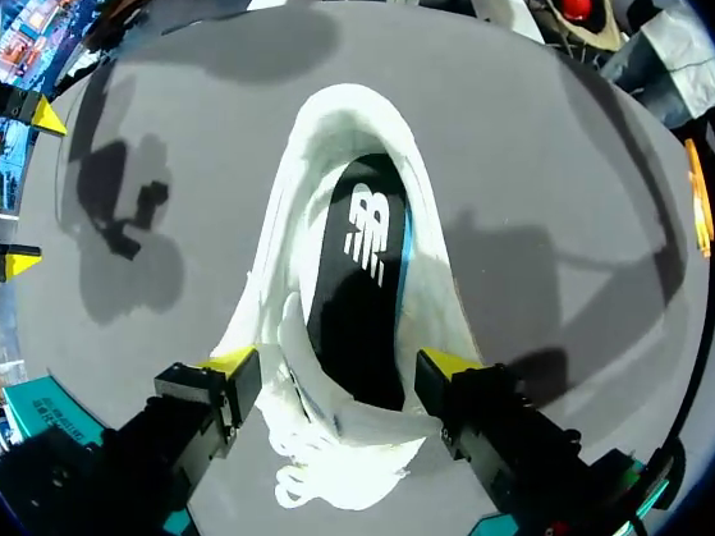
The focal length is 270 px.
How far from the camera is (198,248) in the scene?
211 mm

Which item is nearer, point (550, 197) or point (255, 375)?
point (255, 375)

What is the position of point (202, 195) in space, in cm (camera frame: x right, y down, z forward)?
(-14.0, -6.5, 21.1)

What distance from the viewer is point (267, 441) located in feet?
0.69

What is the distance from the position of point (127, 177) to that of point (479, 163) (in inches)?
14.55

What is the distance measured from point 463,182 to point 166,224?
0.897ft

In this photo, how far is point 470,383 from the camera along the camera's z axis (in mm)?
71

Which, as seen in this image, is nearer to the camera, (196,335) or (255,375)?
(255,375)

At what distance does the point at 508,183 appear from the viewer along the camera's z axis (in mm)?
202

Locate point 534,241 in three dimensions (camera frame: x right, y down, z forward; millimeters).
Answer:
(155, -21, 201)

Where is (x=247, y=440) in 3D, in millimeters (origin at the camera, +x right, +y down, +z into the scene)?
(-105, 171, 210)

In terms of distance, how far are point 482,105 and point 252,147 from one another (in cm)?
21.7

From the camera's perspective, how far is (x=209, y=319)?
0.21 m

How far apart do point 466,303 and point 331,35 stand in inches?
11.60

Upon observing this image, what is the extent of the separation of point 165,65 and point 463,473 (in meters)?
0.60

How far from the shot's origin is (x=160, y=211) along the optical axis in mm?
212

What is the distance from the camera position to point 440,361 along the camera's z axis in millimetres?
87

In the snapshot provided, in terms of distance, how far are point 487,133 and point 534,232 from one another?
9.7 centimetres

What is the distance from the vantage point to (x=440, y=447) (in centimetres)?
20.4

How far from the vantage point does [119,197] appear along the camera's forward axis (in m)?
0.21

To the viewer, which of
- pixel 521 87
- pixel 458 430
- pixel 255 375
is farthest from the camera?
pixel 521 87

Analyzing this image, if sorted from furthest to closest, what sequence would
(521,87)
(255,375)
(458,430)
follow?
1. (521,87)
2. (255,375)
3. (458,430)
